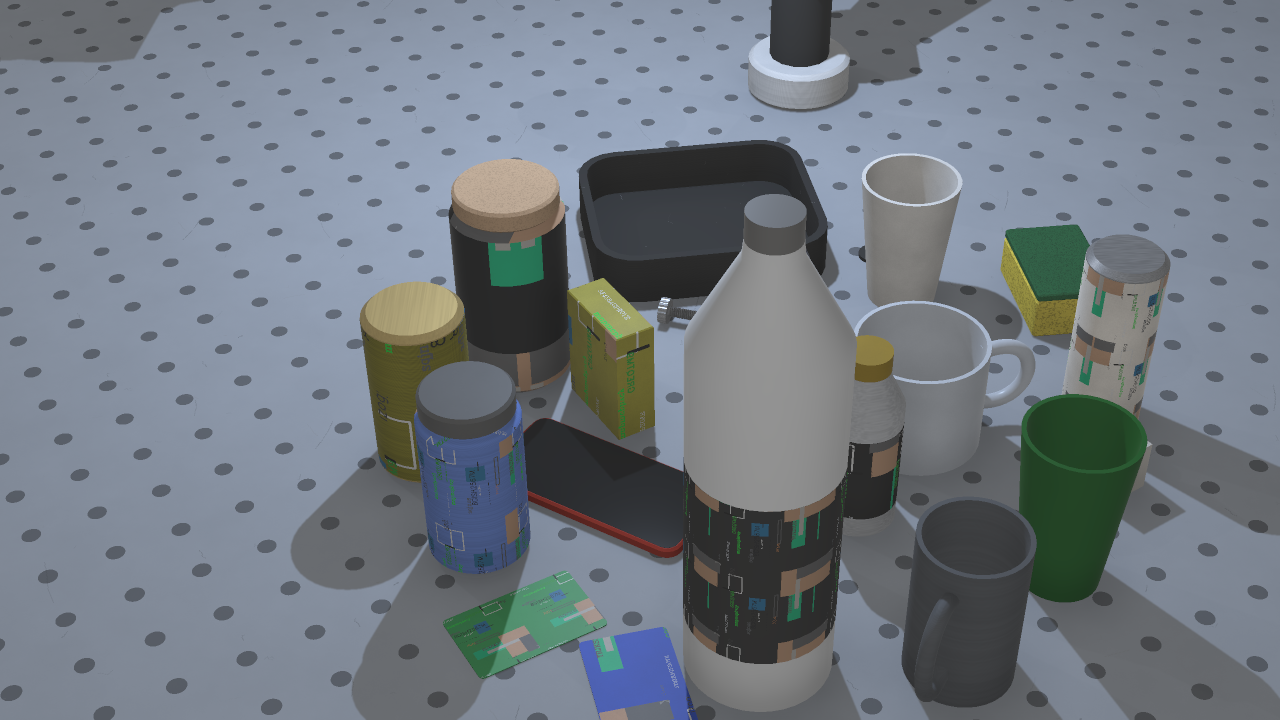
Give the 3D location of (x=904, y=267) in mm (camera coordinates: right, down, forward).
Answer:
(192, -67, 1267)

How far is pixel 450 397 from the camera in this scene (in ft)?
3.364

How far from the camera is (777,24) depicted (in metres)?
1.515

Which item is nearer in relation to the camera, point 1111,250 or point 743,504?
point 743,504

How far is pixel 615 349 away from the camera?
3.739ft

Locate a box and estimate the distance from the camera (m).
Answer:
[611,358], 1.150 m

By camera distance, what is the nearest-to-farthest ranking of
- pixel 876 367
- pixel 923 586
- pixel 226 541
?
pixel 923 586, pixel 876 367, pixel 226 541

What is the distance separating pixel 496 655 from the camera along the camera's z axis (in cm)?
103.2

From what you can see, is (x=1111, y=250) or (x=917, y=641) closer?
(x=917, y=641)

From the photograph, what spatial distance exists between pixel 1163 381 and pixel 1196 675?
27.7 cm

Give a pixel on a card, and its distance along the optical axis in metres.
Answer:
(524, 624), 1.052 metres

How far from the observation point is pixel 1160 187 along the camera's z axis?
1430mm

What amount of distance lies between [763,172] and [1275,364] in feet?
1.409

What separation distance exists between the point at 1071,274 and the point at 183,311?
65.8cm

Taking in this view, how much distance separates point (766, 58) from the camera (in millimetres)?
1540

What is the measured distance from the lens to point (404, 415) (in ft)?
3.659

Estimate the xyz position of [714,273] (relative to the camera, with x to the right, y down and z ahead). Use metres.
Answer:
(0.056, -0.065, 1.306)

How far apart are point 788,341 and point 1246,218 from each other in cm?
68.8

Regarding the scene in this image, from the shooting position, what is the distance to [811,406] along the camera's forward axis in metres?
0.864
